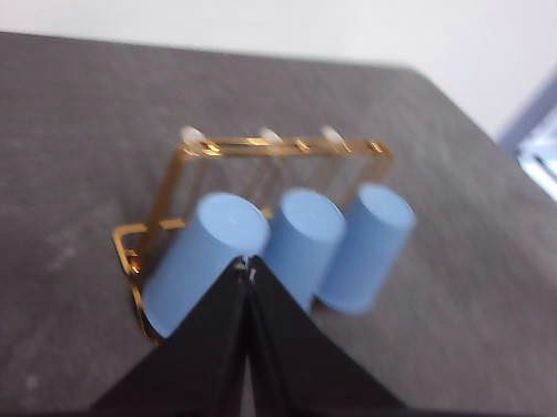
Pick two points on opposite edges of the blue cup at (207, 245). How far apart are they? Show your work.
Real span ≈ 12.4 cm
Edges: (144, 304), (252, 205)
Span in pixels = √((252 - 144)² + (304 - 205)²) = 147 px
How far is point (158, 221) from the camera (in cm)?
42.9
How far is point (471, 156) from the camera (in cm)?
94.3
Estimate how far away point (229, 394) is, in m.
0.091
